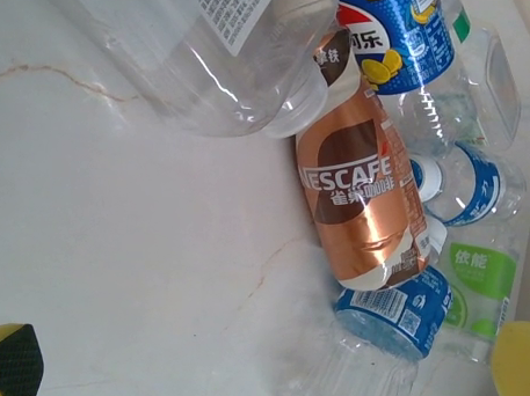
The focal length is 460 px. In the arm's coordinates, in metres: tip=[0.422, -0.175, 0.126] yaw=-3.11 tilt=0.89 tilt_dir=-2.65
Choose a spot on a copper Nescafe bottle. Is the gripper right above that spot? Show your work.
Copper Nescafe bottle: pixel (355, 195)
Where the gripper would land: (48, 257)
Offset right in the picture: about 0.130 m
Offset up in the picture: about 0.012 m
Picture right, in the arm's axes = (cos(yaw), sin(yaw)) = (cos(-3.11), sin(-3.11)) = (-1.000, -0.032)
Picture up, in the arm's axes = (-sin(yaw), cos(yaw)) = (0.032, -1.000)
Move = offset right * picture right + offset up * picture up = 0.130 * (-1.000, -0.032) + 0.012 * (0.032, -1.000) = (-0.130, -0.016) m
Target = tip + move = (0.422, -0.175) + (-0.130, -0.016) = (0.292, -0.191) m
Distance to move = sqrt((-0.130)^2 + (-0.016)^2) = 0.131 m
Lined up (within 0.02 m)? 0.131 >= 0.02, so no
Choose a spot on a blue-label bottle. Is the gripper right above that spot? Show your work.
Blue-label bottle: pixel (396, 305)
Where the gripper would land: (48, 257)
Offset right in the picture: about 0.174 m
Offset up in the picture: about -0.058 m
Picture right, in the arm's axes = (cos(yaw), sin(yaw)) = (cos(-3.11), sin(-3.11)) = (-1.000, -0.032)
Picture up, in the arm's axes = (-sin(yaw), cos(yaw)) = (0.032, -1.000)
Move = offset right * picture right + offset up * picture up = 0.174 * (-1.000, -0.032) + (-0.058) * (0.032, -1.000) = (-0.176, 0.052) m
Target = tip + move = (0.422, -0.175) + (-0.176, 0.052) = (0.246, -0.123) m
Distance to move = sqrt((-0.176)^2 + 0.052^2) = 0.184 m
Lined up (within 0.02 m)? 0.184 >= 0.02, so no
